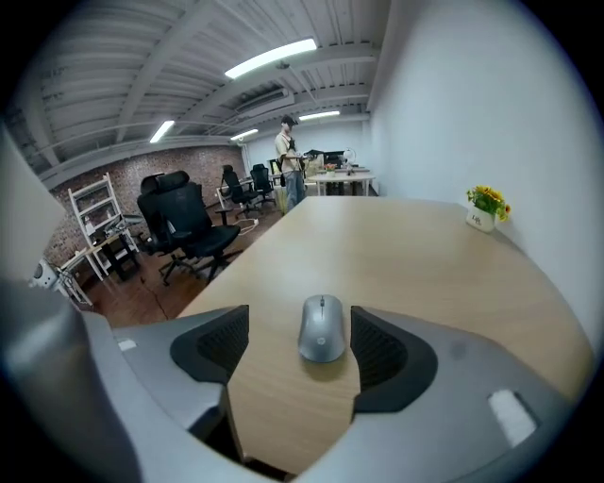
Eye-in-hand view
From where this photo was taken, how far away is the mouse? In centimetres, please. Roughly is fine. Leave out the unit.
17
closest to cam between pixel [274, 129] and pixel [390, 223]?
pixel [390, 223]
Give a pixel on the person, and its distance along the optical axis in centimetres.
[288, 165], 223 cm
Measure pixel [225, 329] to pixel [246, 264], straight line. In centimetres, please. Roughly is fine. Leave out the unit.
32
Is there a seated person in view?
no
